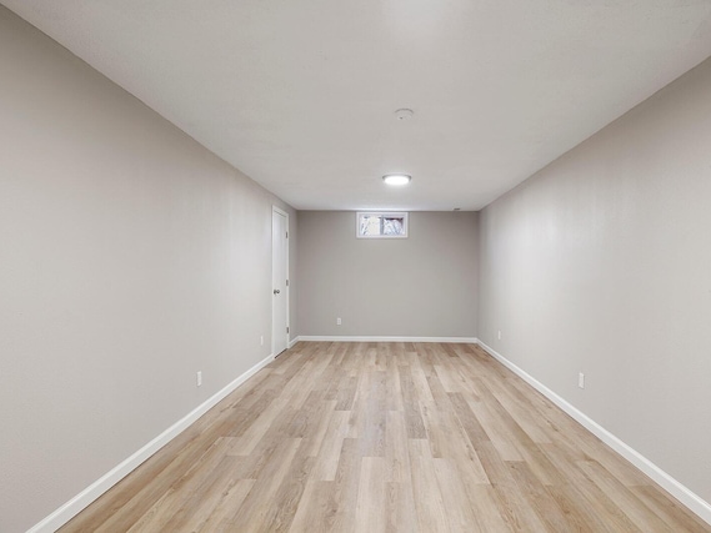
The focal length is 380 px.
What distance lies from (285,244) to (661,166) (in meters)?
5.10

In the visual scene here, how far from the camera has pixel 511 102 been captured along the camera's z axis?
94.8 inches

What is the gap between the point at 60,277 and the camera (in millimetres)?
1945

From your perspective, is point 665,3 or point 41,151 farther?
point 41,151

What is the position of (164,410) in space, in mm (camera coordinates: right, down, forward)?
(-1387, 1048, 2821)

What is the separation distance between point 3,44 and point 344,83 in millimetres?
1516

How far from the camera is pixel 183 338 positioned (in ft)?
10.1

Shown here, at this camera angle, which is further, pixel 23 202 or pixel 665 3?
pixel 23 202

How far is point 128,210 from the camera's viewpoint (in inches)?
95.4

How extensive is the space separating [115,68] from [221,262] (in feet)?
6.44

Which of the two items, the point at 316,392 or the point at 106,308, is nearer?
the point at 106,308

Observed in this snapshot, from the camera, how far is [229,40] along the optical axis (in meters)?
1.83

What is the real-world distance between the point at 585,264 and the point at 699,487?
65.8 inches

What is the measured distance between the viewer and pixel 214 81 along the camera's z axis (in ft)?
7.35

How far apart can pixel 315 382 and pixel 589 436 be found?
108 inches

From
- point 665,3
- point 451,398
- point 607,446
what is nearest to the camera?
point 665,3

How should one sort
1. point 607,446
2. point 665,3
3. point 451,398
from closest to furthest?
1. point 665,3
2. point 607,446
3. point 451,398

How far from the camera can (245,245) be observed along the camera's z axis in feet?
14.6

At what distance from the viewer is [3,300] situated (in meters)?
1.67

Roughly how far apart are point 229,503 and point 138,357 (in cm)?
109

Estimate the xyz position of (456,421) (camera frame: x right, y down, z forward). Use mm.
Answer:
(874, 1331, 3207)

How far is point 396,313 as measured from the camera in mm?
6963

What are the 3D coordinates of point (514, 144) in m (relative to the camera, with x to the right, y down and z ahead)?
(1.37, -1.05, 3.19)
